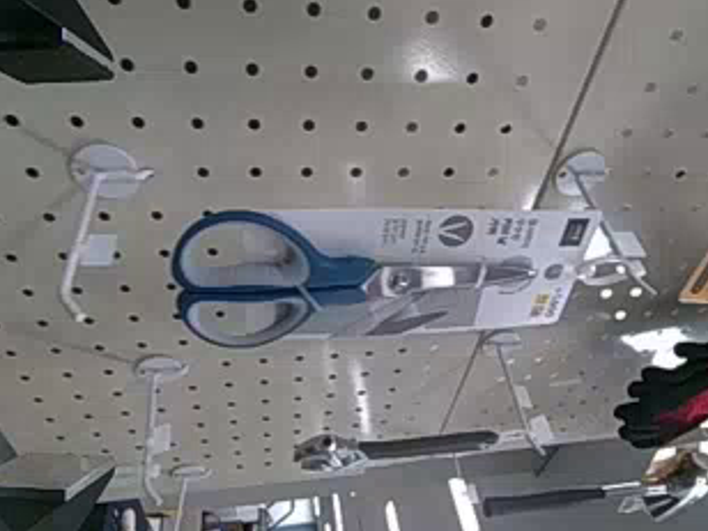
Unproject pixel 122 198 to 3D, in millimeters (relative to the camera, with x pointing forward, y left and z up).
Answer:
(281, 129, 37)

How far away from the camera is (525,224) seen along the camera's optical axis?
23.5cm

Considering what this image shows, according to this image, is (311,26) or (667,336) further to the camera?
(667,336)

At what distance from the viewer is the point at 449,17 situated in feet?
0.801

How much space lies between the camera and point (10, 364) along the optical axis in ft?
1.165

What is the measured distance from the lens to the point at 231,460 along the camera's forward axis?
49.9cm

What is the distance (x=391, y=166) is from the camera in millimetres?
296

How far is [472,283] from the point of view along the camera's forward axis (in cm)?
25.0

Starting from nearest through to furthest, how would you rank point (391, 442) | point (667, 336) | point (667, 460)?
point (391, 442) < point (667, 336) < point (667, 460)

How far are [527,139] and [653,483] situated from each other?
0.465 m

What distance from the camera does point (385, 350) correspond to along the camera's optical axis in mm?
417

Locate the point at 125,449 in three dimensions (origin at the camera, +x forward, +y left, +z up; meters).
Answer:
(0.454, 0.209, -0.169)

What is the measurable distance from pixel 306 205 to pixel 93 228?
12.5 cm

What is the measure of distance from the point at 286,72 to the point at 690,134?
0.258 meters

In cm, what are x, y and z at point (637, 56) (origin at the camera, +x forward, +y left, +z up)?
(27.3, -15.7, 11.6)

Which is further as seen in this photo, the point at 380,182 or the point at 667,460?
the point at 667,460

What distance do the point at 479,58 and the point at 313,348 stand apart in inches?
9.60

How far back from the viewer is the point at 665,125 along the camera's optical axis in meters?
0.308

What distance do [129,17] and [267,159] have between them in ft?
0.304

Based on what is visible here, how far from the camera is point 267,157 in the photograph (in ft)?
0.915

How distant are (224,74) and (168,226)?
10.0cm

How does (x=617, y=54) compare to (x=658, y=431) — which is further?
(x=658, y=431)

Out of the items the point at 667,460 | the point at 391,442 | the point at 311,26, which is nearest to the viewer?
the point at 311,26
